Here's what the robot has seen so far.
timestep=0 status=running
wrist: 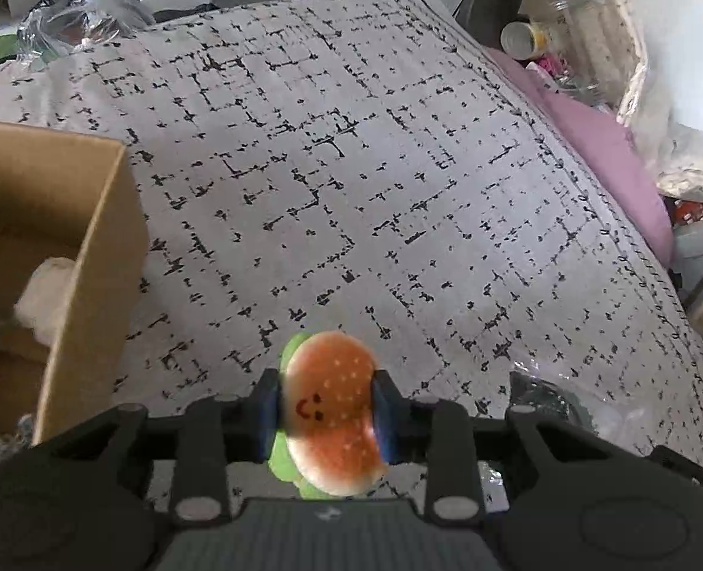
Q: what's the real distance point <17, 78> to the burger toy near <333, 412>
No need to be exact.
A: ~32 cm.
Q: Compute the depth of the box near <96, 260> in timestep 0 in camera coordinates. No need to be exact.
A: ~13 cm.
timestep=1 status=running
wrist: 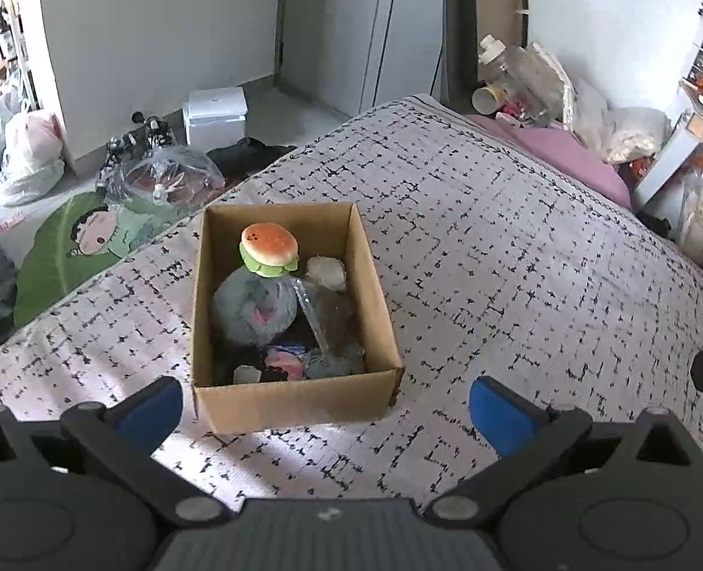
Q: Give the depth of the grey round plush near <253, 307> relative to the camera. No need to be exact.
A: ~37 cm.
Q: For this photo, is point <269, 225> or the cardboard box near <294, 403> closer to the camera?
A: The cardboard box near <294, 403>.
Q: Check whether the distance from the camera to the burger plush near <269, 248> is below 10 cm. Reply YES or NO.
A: NO.
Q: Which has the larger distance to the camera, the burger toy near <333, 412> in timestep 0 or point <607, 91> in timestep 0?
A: Point <607, 91> in timestep 0.
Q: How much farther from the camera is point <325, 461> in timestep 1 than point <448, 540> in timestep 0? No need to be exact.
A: 30 cm.
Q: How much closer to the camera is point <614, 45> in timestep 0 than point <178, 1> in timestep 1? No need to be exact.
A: 62 cm.
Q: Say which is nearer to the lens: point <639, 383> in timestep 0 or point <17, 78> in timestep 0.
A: Point <17, 78> in timestep 0.
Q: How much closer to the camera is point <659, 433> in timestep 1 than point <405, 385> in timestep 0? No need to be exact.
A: 18 cm.
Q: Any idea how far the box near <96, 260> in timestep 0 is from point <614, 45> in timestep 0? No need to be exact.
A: ~65 cm.
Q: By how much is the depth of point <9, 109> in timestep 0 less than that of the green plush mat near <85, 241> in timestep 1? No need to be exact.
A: 80 cm.
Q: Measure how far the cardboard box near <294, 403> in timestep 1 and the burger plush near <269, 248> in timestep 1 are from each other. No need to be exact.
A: ~13 cm.
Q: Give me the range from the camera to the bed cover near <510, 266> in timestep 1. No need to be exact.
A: ~52 cm.
